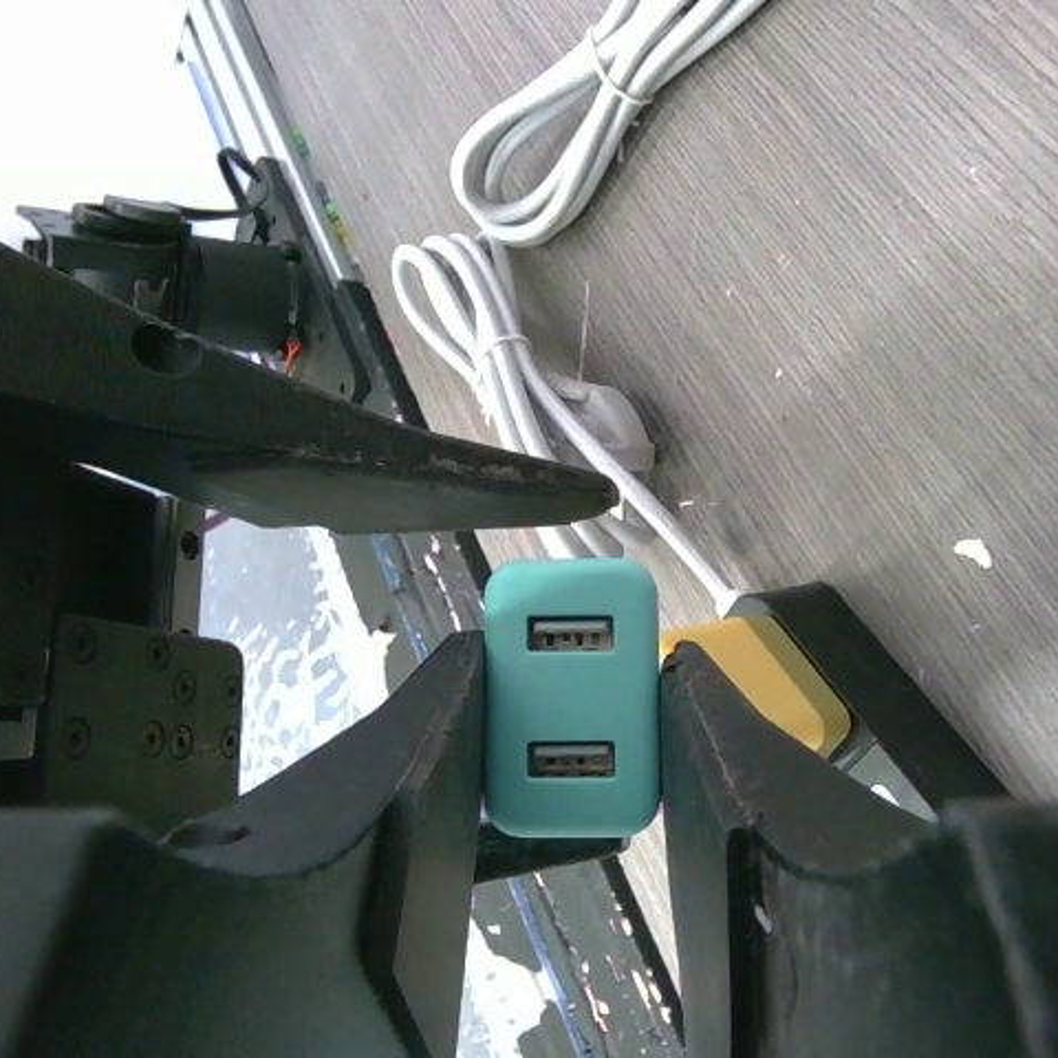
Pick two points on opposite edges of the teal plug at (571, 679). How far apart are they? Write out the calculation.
Actual size ≈ 3.9 cm
Edges: (571, 560), (571, 838)
Size in the image = 838 - 560 = 278 px
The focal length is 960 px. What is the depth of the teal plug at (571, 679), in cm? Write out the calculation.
Distance = focal length · actual size / size in the image = 960 · 3.9 / 278 = 13.5 cm
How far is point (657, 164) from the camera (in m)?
0.331
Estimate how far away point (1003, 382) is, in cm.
23.9
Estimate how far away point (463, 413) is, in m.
0.435
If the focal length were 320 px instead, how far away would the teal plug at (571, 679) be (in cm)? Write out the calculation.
Distance = focal length · actual size / size in the image = 320 · 3.9 / 278 = 4.5 cm
